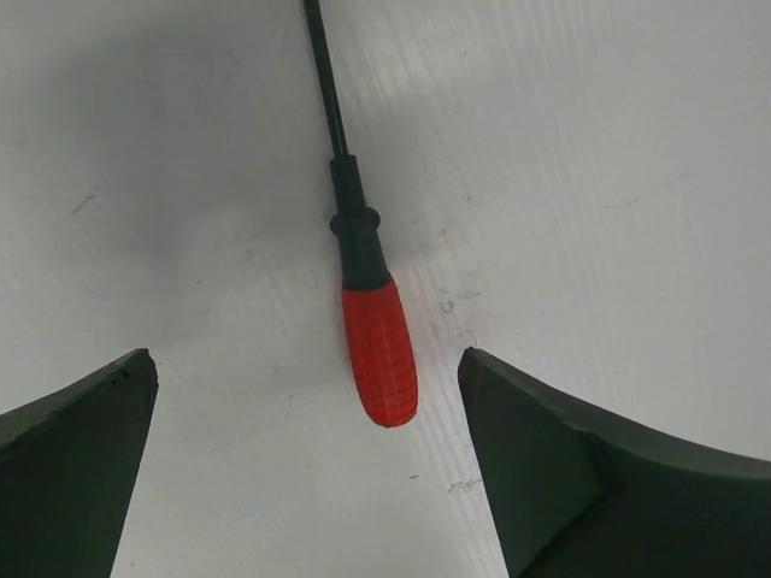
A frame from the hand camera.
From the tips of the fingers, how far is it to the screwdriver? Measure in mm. 37 millimetres
